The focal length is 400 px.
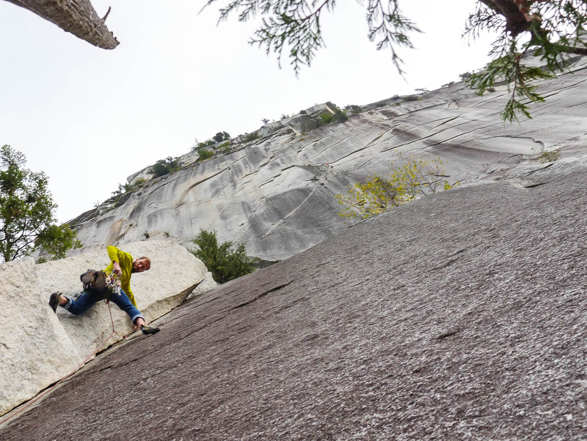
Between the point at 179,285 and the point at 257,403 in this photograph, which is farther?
the point at 179,285

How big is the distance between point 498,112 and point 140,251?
21397 mm

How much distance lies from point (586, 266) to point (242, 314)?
2.58 meters

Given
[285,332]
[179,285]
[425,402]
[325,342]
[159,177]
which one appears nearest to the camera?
[425,402]

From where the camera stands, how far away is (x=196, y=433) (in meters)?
1.72

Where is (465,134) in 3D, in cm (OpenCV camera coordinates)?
(881, -450, 2156)

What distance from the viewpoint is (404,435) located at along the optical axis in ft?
4.15

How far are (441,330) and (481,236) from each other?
1.61m

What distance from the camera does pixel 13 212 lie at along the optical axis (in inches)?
519

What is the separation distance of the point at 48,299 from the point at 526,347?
16.7 feet

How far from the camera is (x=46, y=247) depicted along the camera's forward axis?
13.7 m

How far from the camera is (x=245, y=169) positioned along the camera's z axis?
1020 inches

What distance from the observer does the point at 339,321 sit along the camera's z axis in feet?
8.31

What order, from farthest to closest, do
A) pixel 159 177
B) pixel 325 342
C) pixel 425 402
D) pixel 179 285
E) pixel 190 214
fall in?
pixel 159 177
pixel 190 214
pixel 179 285
pixel 325 342
pixel 425 402

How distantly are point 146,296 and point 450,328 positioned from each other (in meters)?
5.62

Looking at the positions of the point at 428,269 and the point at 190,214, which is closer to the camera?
the point at 428,269

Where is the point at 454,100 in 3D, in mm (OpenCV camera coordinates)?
(10455, -7980, 27138)

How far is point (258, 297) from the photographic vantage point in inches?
163

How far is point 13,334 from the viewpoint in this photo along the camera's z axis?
357 cm

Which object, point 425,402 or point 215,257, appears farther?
point 215,257

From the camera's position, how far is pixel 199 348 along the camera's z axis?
10.2 feet

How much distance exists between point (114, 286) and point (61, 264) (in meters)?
1.28

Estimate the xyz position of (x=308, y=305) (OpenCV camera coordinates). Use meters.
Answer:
(0.10, 0.65, 3.16)
